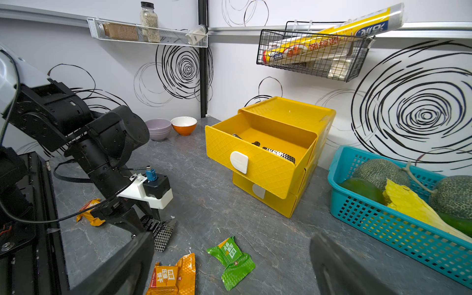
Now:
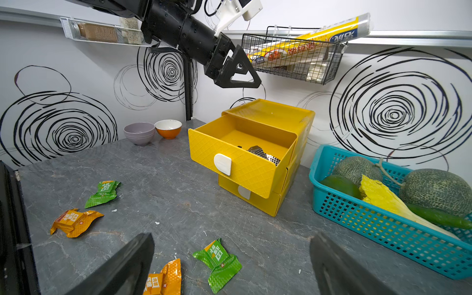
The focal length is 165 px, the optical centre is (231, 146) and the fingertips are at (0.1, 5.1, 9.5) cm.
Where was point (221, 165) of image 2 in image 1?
[237, 163]
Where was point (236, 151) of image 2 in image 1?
[253, 149]
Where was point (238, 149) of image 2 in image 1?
[255, 147]
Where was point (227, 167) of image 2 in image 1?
[244, 165]
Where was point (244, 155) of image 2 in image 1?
[262, 154]
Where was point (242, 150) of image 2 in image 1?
[259, 148]
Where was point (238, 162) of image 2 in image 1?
[255, 160]
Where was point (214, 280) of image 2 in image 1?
[227, 277]
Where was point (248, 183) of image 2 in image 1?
[265, 182]
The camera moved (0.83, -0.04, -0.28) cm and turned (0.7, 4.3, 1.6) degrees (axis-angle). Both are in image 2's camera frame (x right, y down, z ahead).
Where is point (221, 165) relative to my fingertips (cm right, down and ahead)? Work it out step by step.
Same point in image 1: (237, 163)
Lens distortion: small
Corrected for the turn = (237, 163) rotated by (-0.7, -4.3, -1.6) degrees = (225, 165)
Shift in x = 225 - 221 = 4 px, too small to triangulate
Depth by eye ~ 29.7 cm
Right of the camera ~ -1.8 cm
Down from the camera ~ 3.2 cm
From the fingertips = (right, down, depth) - fingertips = (-1.8, 3.2, 29.7) - (0.1, 5.1, 9.5) = (-1.9, -1.9, 20.2) cm
Is that point where the fingertips would close? no
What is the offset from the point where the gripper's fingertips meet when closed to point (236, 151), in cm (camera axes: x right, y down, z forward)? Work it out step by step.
Same point in image 1: (253, 149)
Lens distortion: small
Corrected for the turn = (253, 149) rotated by (-0.7, -4.3, -1.6) degrees = (241, 151)
Shift in x = 241 - 236 = 5 px, too small to triangulate
Depth by eye ~ 27.7 cm
Right of the camera = (x - centre x) * depth / focal length = (236 - 231) * 27.7 / 165 = 0.8 cm
Down from the camera = (y - centre y) * depth / focal length = (151 - 146) * 27.7 / 165 = 0.8 cm
From the fingertips = (right, down, depth) - fingertips = (0.8, 0.8, 27.7) - (0.1, 5.1, 9.5) = (0.7, -4.3, 18.2) cm
Is that point where the fingertips would close? no
